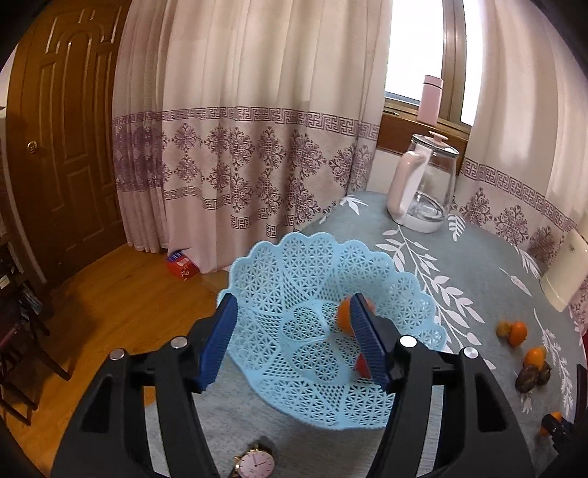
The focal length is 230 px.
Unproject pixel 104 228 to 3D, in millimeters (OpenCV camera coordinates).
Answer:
(-1322, -90, 1193)

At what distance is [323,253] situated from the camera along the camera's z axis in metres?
0.270

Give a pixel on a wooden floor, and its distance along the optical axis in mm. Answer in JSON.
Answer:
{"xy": [110, 302], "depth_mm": 951}

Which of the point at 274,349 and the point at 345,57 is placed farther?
the point at 345,57

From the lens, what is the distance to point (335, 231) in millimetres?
374

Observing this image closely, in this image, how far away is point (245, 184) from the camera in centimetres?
76.3

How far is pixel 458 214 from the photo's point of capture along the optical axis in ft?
1.677

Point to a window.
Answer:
[415,48]

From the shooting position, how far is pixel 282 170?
2.303ft

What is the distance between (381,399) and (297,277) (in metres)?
0.160

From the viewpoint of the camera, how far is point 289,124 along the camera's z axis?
62.5 cm

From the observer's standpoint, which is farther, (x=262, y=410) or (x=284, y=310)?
(x=284, y=310)

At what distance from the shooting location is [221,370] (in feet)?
0.584

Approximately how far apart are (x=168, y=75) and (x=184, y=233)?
0.847 metres

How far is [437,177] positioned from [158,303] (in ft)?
4.201

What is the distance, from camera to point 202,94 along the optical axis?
701 millimetres

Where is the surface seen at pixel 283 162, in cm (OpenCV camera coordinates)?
(-2.8, -24.8, 68.8)

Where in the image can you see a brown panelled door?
(63, 147)

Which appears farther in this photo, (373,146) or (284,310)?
(373,146)

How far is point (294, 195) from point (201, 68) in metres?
0.685
